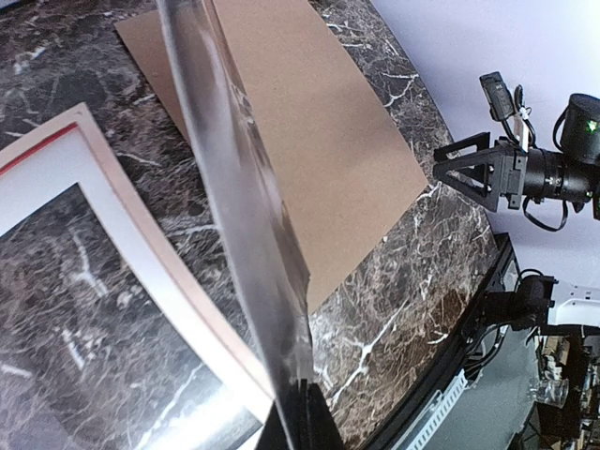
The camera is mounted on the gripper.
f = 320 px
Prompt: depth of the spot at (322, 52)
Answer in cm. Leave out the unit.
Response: 42.3

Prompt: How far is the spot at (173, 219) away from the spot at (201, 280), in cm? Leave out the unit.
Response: 6.4

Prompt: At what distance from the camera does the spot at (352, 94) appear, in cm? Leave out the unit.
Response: 43.6

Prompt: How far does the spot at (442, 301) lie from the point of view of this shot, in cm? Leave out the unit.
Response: 47.3

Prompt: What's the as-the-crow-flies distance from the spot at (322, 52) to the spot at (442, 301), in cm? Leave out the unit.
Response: 42.6

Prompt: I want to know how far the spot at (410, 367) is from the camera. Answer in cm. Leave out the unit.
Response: 41.8

